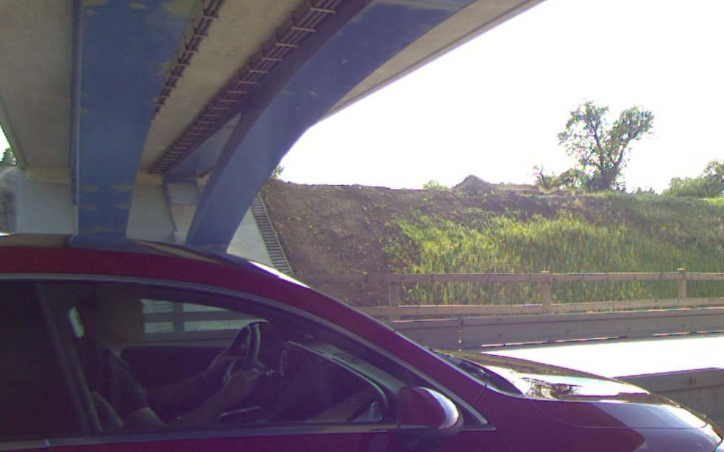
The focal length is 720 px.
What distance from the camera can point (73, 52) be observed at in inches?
870

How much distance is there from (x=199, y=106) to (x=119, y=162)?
362 cm

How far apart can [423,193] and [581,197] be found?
14.6m

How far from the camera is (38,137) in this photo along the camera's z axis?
38482mm

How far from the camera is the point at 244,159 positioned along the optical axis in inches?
1201

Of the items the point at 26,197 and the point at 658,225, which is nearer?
the point at 26,197

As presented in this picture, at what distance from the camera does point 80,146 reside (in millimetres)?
27491

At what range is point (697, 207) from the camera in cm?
6356

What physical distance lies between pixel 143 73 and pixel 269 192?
29.2 metres

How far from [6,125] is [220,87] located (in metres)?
13.7

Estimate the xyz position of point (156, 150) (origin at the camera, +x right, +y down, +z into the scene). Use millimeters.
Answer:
(-11123, -4031, 43235)

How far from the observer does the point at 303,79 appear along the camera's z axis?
21.7 meters

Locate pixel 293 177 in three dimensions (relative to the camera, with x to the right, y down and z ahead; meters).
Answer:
(-4.56, -3.27, 52.94)

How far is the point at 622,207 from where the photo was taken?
60.3 meters

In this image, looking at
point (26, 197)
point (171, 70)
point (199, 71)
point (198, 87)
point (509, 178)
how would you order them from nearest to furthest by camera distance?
point (171, 70)
point (199, 71)
point (198, 87)
point (26, 197)
point (509, 178)

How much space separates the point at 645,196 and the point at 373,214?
27.7 metres

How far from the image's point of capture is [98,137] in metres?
26.7

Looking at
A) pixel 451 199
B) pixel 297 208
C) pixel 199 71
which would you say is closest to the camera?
pixel 199 71

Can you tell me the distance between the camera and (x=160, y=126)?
35.2 meters

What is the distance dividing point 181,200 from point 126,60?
92.4ft

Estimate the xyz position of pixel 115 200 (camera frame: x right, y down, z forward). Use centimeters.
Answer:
(-1048, -104, 3413)

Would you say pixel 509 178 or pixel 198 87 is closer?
pixel 198 87

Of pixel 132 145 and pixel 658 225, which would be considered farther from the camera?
pixel 658 225
